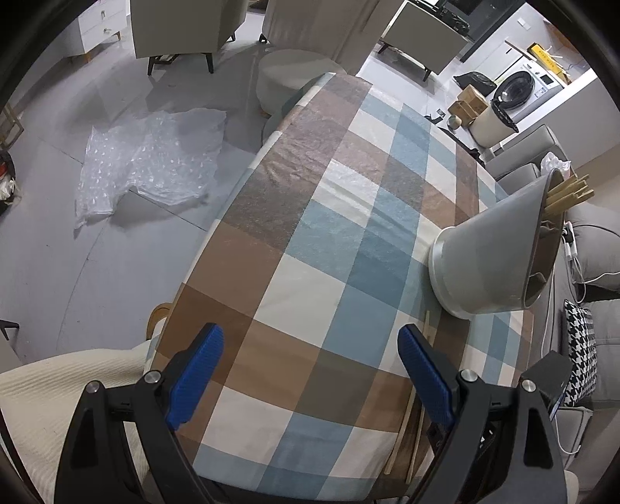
direct distance the surface at (x=255, y=335)–the surface at (x=431, y=213): 25.4 centimeters.
direct distance the surface at (x=301, y=384)–the surface at (x=187, y=438): 11.7 centimeters.
direct distance the surface at (x=427, y=157)–the surface at (x=407, y=84): 119.4 centimeters.
camera proximity the surface at (x=407, y=84) vs the surface at (x=507, y=278): The surface at (x=507, y=278).
depth to the surface at (x=431, y=213): 27.6 centimeters.
how much farther the surface at (x=427, y=157) is than the surface at (x=255, y=335): 12.1 centimeters.
